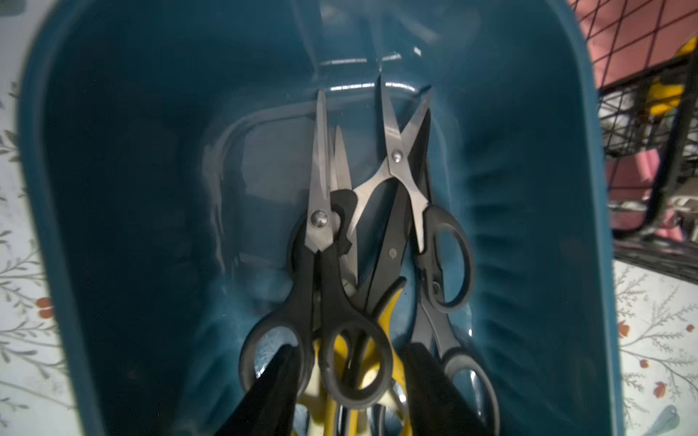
From where the picture was taken, the point at (499,235) is about 124 millimetres away.
The point at (521,285) sits 118 millimetres from the camera.
From the lens, the point at (117,266) is about 73 millimetres away.
distance from the point at (521,285) to the point at (429,257) is roughly 43 millimetres
The camera is separated from the point at (68,339) by 61 millimetres.
